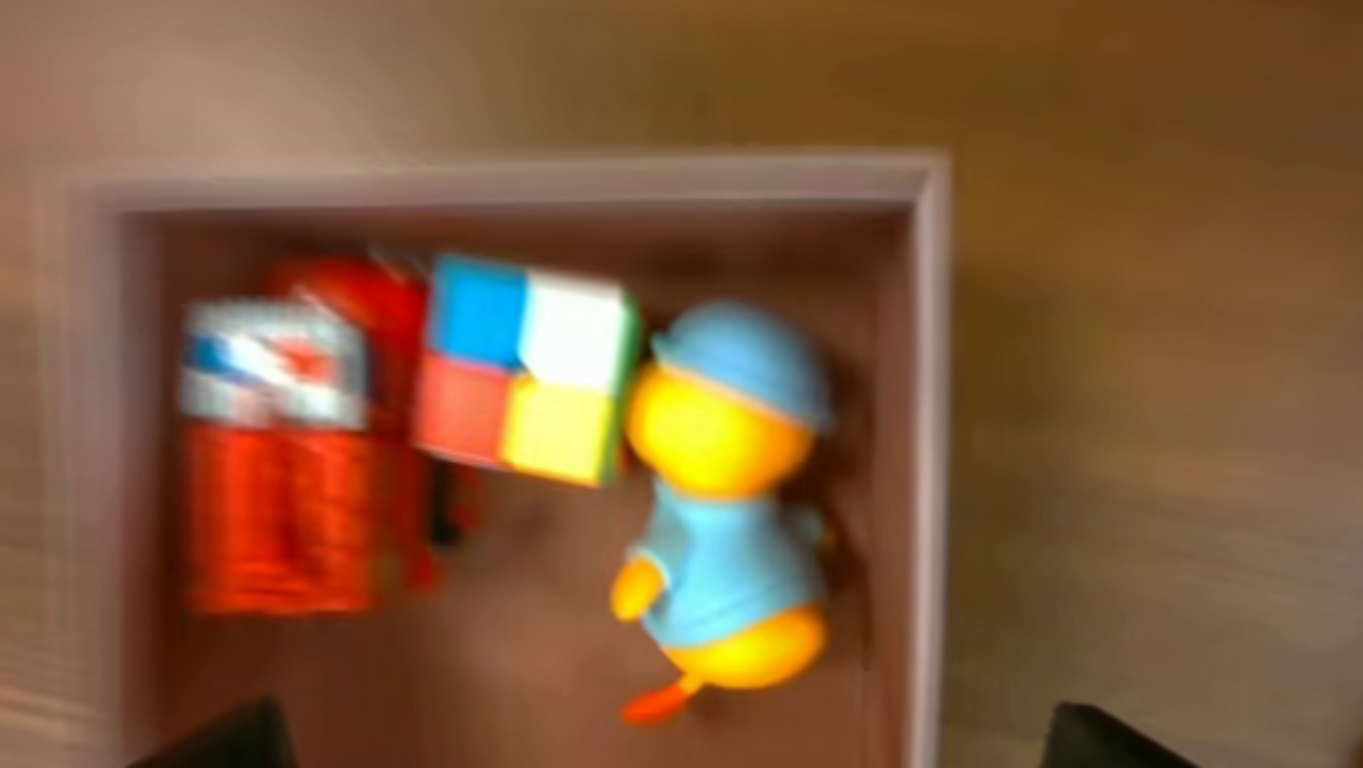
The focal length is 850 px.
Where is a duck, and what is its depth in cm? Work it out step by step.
Position in the image: (719, 586)
Edge pixels: (717, 685), (727, 301)
Apparent size = √((727 − 717)² + (685 − 301)²) = 384 px
Actual size ≈ 10.5 cm
Depth = focal length × actual size / apparent size = 850 × 10.5 / 384 = 23.2 cm
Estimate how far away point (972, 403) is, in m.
0.264
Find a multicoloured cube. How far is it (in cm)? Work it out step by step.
Position in the image: (533, 330)
Edge pixels: (510, 468), (544, 272)
Apparent size = √((544 − 510)² + (468 − 272)²) = 199 px
Actual size ≈ 5.3 cm
Depth = focal length × actual size / apparent size = 850 × 5.3 / 199 = 22.6 cm
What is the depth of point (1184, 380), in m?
0.257
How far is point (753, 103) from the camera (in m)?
0.269
